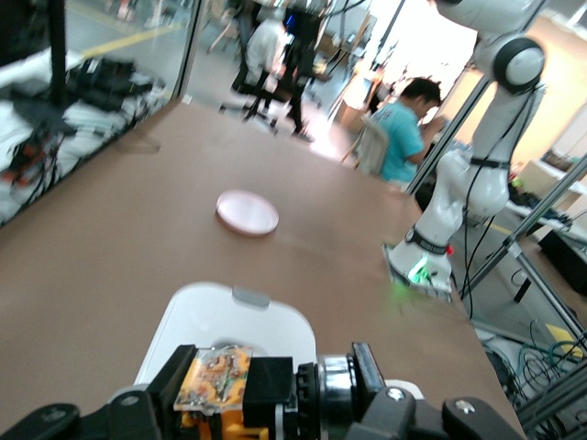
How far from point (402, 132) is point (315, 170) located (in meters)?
0.803

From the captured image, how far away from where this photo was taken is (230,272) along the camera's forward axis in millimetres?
830

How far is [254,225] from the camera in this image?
0.997 m

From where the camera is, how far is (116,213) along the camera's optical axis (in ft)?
2.731

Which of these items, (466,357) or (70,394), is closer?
(70,394)

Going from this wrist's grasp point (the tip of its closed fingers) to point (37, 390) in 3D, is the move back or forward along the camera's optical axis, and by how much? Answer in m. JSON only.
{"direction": "forward", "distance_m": 0.340}

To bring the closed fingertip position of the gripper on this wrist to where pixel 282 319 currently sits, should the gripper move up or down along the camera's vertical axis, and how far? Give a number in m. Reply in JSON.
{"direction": "down", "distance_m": 0.093}

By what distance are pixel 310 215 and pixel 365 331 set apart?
447 millimetres

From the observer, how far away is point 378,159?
2.126 metres

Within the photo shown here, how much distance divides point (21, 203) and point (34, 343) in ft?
1.110

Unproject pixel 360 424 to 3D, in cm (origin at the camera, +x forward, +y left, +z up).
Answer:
(9.0, -1.6, -5.1)

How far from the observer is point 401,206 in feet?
5.098

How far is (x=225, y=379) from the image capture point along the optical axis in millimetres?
132

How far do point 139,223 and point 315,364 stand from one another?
0.795 meters

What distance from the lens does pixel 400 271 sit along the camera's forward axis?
1.101 meters

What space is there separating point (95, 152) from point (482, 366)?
119.6 centimetres

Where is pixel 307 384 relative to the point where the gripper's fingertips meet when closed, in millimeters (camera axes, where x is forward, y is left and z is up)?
(-34, -14, 3)

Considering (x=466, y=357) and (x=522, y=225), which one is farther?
(x=522, y=225)

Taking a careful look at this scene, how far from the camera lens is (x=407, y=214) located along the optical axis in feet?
4.978

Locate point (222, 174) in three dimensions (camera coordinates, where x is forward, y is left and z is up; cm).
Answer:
(116.0, 24.2, 16.1)

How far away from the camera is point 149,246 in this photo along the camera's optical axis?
0.793 m

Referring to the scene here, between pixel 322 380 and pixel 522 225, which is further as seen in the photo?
pixel 522 225

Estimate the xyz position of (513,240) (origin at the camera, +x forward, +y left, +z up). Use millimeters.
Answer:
(1839, -1130, -87)

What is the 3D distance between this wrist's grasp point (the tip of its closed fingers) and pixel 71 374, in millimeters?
526

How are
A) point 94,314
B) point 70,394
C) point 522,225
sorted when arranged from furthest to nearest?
point 522,225
point 94,314
point 70,394

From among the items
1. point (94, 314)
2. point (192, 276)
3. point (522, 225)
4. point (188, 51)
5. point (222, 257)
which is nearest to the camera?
point (94, 314)

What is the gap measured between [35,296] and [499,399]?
1.019 metres
